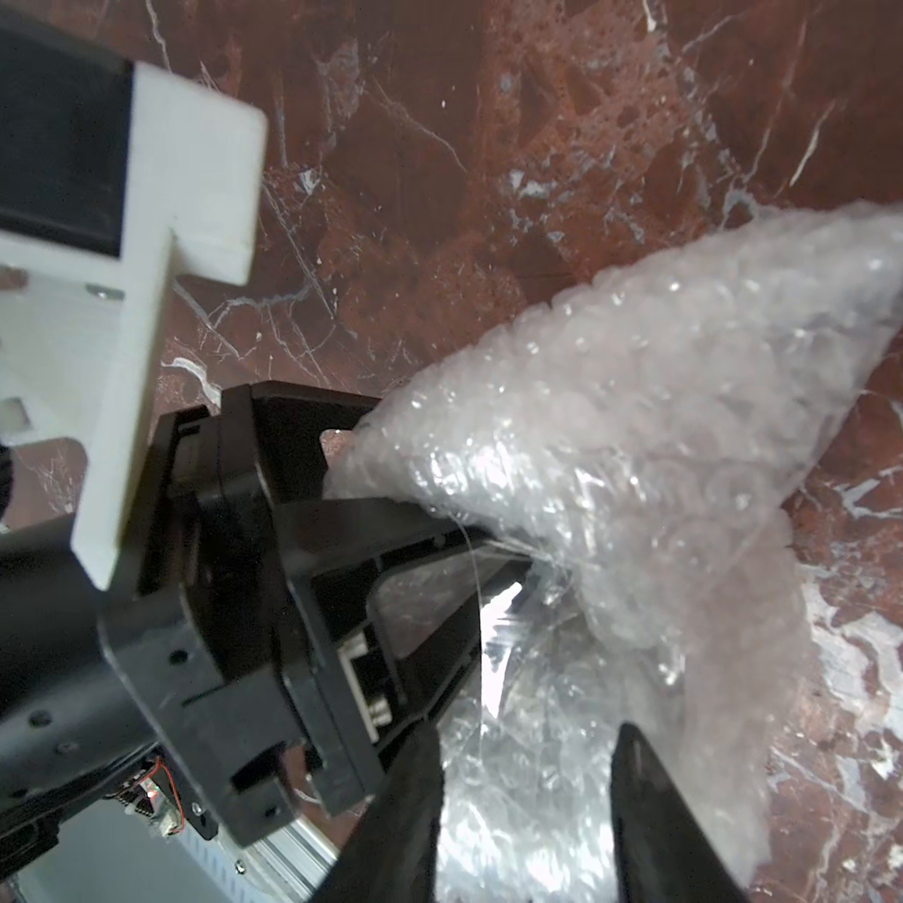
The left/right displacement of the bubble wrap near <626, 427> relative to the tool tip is 1.6 centimetres right.
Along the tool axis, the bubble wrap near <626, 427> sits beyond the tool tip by 1.3 centimetres.
